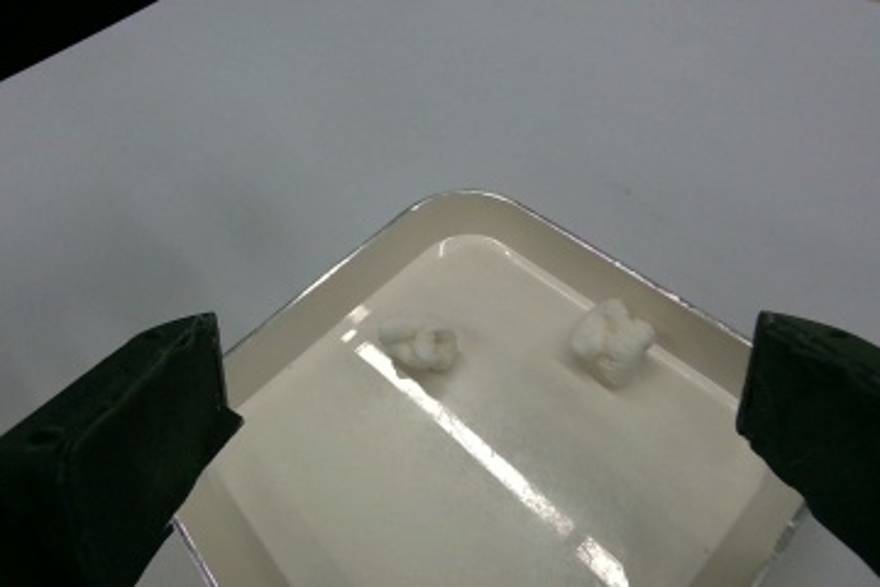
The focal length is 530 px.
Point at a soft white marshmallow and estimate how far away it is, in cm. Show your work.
Location: (614, 336)
Endpoints: (585, 318), (640, 363)
Apparent size = √((640 - 585)² + (363 - 318)²) = 71 px
Real size ≈ 2.1 cm
Distance from the camera = focal length × real size / apparent size = 530 × 2.1 / 71 = 15.7 cm
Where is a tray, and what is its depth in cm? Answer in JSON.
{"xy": [487, 473], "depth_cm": 15.8}
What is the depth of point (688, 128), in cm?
23.0
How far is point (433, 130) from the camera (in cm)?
25.7
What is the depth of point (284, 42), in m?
0.331
